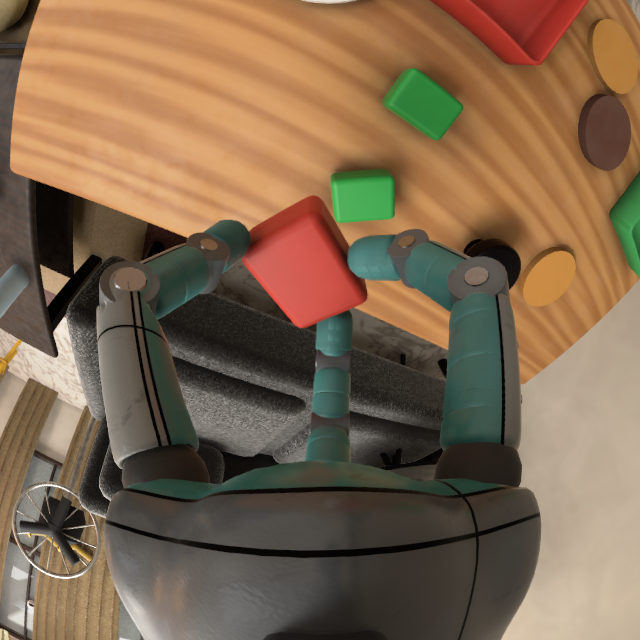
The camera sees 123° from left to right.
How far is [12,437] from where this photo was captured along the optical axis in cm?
154.0

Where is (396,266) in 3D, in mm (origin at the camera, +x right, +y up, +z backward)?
(28, 19, -104)

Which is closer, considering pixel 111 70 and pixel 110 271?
pixel 110 271

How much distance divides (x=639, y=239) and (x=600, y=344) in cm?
144.9

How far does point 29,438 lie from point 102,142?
3215mm

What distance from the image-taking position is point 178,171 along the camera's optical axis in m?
0.23

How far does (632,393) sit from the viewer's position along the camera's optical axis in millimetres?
876

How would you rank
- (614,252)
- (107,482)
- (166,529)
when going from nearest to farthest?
(166,529) < (614,252) < (107,482)

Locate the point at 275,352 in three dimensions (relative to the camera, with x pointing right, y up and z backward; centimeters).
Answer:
(-16.1, -11.7, -106.2)

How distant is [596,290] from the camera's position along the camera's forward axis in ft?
1.05

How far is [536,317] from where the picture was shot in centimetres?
35.7

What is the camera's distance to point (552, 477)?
3.710 feet

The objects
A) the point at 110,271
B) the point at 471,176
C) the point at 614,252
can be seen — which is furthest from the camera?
the point at 614,252

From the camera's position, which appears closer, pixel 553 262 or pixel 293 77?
pixel 293 77

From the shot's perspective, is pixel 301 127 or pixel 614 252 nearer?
pixel 301 127

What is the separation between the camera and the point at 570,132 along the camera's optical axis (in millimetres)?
180

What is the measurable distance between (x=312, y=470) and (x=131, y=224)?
1.39 metres

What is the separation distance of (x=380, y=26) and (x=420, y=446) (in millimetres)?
1600

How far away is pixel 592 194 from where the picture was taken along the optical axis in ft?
0.72

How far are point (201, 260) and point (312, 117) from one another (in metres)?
0.18

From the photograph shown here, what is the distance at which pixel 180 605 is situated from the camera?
0.02 m

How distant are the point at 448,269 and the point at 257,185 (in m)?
0.21

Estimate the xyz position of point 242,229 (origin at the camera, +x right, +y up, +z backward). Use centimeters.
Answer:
(-3.1, 3.6, -11.2)
